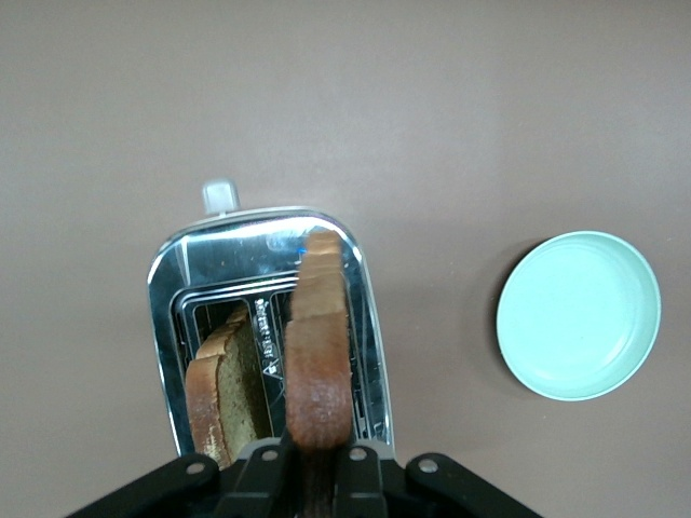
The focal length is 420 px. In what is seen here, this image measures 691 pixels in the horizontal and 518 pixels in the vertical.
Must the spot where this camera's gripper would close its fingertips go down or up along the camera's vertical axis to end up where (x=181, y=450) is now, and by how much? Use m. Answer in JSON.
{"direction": "down", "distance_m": 0.067}

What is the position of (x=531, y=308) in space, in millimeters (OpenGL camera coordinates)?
(213, -52, -486)

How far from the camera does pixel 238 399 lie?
0.280 meters

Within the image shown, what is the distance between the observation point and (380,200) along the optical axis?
0.463 meters

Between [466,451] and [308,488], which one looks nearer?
[308,488]

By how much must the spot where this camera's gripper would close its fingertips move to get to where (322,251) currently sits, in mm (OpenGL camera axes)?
(-1, 67, -14)

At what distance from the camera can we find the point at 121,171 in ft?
1.431

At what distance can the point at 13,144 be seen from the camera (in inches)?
16.71

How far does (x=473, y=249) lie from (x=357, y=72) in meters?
0.233

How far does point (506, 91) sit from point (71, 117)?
464 millimetres

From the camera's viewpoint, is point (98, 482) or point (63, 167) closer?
point (63, 167)

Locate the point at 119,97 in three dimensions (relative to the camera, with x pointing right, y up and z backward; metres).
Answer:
(-0.237, 0.171, -0.428)

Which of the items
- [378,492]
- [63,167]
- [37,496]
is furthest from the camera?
[37,496]

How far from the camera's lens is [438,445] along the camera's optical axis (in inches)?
19.79

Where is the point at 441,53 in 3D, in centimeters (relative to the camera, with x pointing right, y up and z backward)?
(10.0, 22.8, -45.1)

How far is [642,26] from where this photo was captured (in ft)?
1.533

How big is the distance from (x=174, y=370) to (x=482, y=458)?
399mm

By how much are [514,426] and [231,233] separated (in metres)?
0.426

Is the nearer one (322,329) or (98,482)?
(322,329)

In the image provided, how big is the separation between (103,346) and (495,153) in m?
0.483

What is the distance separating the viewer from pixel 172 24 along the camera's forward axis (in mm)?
425

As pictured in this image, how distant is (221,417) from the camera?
24.6 cm

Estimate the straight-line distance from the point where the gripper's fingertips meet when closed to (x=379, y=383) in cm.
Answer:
14.1

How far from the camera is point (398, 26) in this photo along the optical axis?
444 mm

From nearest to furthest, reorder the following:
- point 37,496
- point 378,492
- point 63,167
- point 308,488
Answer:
point 378,492, point 308,488, point 63,167, point 37,496

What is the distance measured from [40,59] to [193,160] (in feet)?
0.579

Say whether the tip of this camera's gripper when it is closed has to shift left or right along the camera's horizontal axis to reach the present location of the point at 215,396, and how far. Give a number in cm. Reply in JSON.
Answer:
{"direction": "left", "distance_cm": 6.8}
